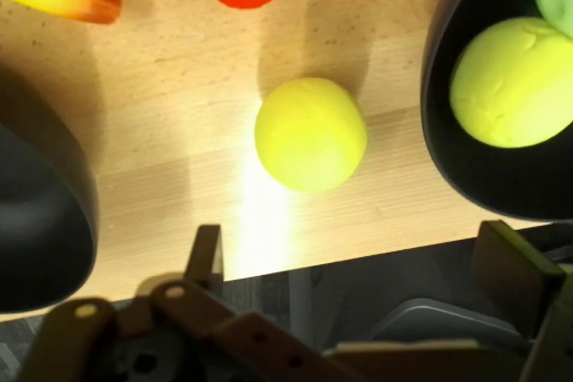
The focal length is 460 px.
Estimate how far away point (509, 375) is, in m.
0.085
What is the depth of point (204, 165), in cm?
29.4
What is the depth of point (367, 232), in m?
0.322
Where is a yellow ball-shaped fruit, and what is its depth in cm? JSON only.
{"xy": [311, 134], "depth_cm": 21.7}
